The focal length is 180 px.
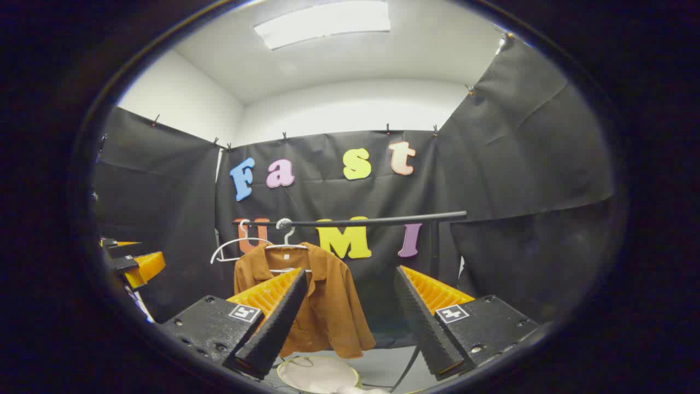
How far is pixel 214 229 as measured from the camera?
39.33 inches

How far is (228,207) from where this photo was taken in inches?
44.13

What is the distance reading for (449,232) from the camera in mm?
987

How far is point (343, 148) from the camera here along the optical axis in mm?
1278

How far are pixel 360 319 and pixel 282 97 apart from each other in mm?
2821

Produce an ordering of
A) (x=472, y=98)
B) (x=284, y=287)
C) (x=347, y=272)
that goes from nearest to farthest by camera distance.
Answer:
(x=284, y=287) < (x=347, y=272) < (x=472, y=98)

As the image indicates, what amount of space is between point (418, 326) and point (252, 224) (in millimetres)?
707

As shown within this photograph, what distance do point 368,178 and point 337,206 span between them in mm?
309

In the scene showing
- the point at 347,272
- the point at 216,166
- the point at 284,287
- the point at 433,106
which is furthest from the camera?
the point at 433,106

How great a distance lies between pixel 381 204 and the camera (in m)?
1.138

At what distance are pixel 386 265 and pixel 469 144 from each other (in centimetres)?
98.3

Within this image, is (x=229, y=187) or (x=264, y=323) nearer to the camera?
(x=264, y=323)

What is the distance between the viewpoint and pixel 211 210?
3.280 feet

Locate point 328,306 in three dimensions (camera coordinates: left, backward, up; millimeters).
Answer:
(76, -473, -384)

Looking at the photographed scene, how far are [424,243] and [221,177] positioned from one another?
5.475ft

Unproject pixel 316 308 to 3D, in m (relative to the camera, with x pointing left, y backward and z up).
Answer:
(0.120, -0.484, -0.413)

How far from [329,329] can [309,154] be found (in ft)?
4.058

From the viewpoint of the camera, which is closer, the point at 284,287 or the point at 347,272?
the point at 284,287

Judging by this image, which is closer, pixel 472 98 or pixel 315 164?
pixel 472 98

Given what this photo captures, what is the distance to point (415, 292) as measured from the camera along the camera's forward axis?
101mm

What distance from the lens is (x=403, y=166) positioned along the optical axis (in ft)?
3.946

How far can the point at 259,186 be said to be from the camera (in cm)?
117.4

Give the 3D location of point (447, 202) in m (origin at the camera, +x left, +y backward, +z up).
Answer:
(-0.647, -1.078, -0.009)
